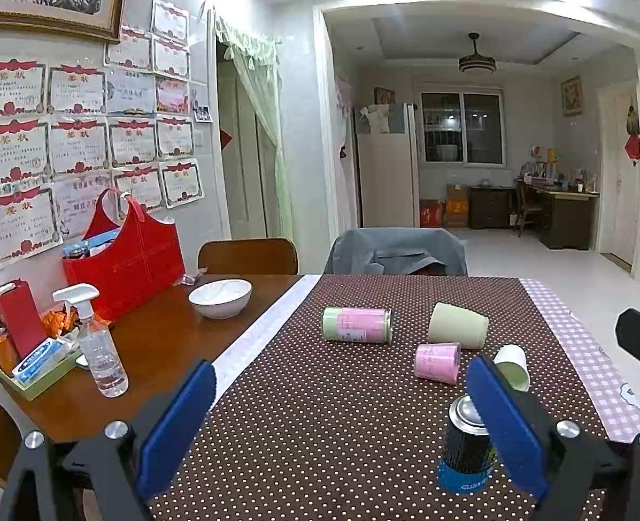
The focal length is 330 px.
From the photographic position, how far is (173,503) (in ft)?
0.94

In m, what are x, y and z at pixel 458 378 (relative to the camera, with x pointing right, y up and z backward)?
(0.227, -0.195, -0.485)

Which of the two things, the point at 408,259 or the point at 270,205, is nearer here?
the point at 408,259

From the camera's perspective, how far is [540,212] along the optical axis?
11.844 ft

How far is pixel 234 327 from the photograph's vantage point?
29.31 inches

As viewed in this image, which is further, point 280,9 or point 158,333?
point 280,9

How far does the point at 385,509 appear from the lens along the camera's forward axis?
0.911 feet

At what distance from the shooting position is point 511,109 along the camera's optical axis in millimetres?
4155

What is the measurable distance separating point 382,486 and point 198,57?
1870 mm

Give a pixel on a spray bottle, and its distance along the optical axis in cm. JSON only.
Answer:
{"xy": [96, 339], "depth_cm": 48.2}

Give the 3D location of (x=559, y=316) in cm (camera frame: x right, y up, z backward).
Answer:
(55.3, -12.6, -60.9)

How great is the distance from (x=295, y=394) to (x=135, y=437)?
0.46 m

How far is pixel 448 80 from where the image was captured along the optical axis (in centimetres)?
433.9

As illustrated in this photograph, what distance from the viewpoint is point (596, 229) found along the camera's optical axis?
9.745ft

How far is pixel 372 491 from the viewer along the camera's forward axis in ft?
0.99

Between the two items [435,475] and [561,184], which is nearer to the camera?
[435,475]

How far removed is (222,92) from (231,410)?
8.236 ft

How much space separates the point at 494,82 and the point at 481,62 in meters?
1.53
